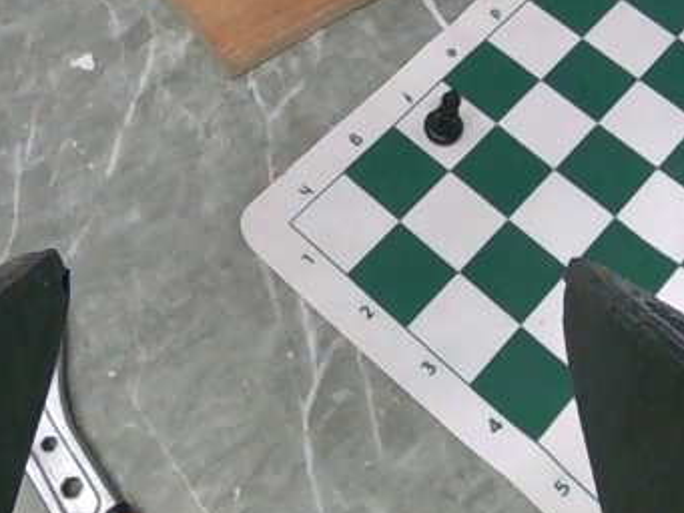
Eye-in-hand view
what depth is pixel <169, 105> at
17.2 inches.
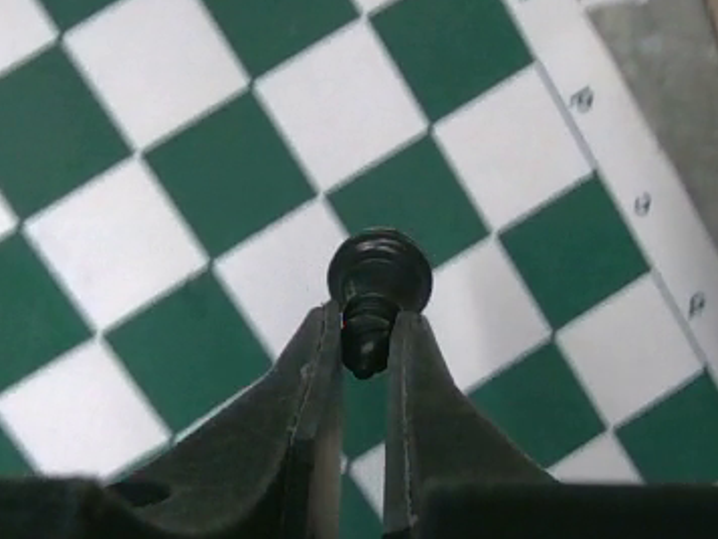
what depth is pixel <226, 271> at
10.0 inches.
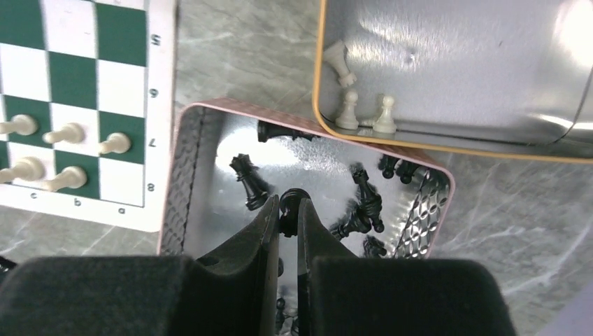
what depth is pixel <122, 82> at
8.7 inches.
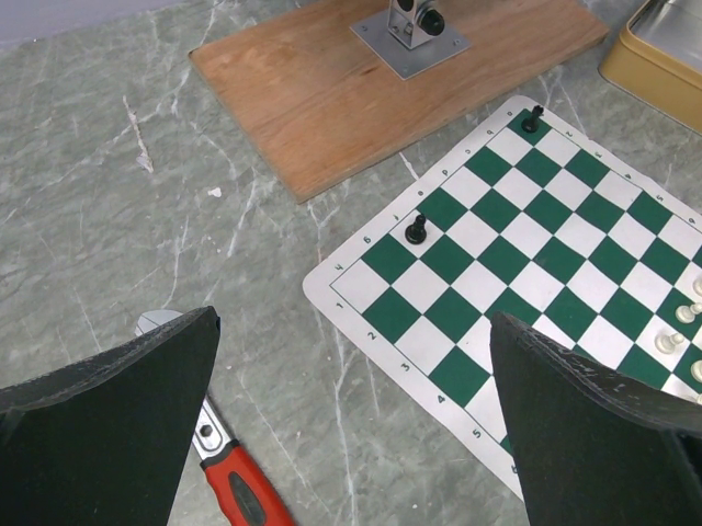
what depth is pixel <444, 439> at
14.0 inches.
